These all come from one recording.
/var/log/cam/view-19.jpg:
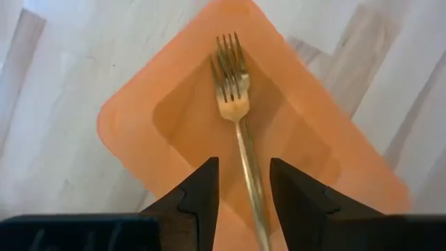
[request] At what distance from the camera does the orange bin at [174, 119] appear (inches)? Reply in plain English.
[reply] About 8.1 inches from the camera.
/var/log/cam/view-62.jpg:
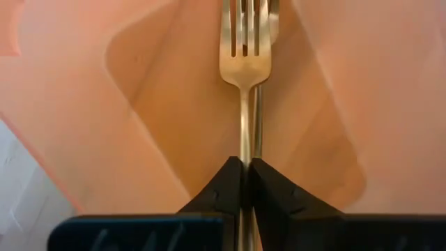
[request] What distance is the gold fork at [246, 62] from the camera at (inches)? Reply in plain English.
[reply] Estimated at 4.5 inches.
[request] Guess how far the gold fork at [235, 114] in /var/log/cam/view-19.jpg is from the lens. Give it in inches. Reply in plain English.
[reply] Maybe 7.8 inches.
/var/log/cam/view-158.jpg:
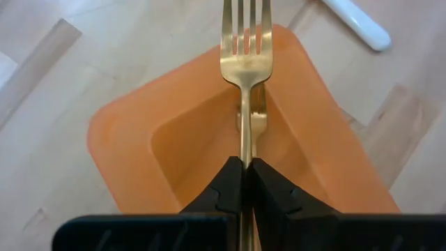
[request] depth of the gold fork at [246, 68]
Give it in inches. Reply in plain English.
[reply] It's roughly 4.5 inches from the lens.
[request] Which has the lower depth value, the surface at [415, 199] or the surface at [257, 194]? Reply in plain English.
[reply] The surface at [257, 194] sits closer.
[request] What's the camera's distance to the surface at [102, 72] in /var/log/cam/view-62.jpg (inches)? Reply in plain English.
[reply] Its depth is about 4.9 inches.
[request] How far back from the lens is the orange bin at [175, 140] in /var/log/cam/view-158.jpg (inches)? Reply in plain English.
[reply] Maybe 7.2 inches.
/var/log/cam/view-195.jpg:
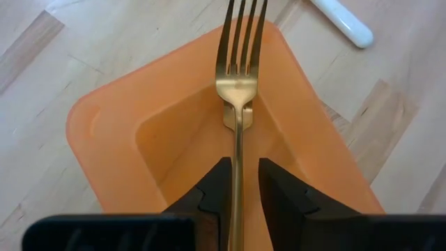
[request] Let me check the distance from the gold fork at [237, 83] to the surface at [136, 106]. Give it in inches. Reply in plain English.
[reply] roughly 3.7 inches
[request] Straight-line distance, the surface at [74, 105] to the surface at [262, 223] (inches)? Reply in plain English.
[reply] Roughly 7.0 inches in a straight line.
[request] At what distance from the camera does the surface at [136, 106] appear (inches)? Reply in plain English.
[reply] It's 7.2 inches away.
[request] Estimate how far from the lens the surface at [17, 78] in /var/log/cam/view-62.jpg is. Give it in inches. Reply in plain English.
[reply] 4.7 inches or so.
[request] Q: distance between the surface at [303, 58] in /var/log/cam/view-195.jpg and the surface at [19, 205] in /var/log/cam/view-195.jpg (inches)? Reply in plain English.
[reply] 10.1 inches
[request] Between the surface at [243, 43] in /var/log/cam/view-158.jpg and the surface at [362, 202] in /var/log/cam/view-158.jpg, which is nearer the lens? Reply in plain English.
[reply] The surface at [243, 43] in /var/log/cam/view-158.jpg, it seems.
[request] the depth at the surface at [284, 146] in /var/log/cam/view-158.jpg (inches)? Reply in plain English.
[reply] 7.2 inches.
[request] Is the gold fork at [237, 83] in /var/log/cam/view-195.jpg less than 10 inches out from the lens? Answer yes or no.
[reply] Yes.
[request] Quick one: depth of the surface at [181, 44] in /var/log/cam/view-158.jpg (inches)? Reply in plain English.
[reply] Close to 7.5 inches.
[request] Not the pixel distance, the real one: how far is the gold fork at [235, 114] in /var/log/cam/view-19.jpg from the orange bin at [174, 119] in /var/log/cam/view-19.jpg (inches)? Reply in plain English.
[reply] About 2.2 inches.
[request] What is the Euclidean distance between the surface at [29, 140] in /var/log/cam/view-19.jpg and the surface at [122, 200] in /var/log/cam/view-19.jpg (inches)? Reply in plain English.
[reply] The distance is about 4.1 inches.
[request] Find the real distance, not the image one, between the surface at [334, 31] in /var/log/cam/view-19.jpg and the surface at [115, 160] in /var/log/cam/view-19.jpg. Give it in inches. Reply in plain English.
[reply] Close to 9.0 inches.
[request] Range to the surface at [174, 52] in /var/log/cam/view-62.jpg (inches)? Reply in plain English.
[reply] It's 4.9 inches away.
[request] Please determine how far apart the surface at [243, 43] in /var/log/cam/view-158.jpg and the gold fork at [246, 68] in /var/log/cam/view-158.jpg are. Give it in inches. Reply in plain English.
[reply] roughly 0.5 inches
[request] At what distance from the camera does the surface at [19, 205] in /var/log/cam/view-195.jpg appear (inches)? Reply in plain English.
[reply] Approximately 6.8 inches.
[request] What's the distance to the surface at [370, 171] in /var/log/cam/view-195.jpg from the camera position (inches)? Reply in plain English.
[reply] Maybe 7.4 inches.
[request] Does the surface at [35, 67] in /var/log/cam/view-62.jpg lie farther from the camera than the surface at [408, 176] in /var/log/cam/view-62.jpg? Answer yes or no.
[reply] No.
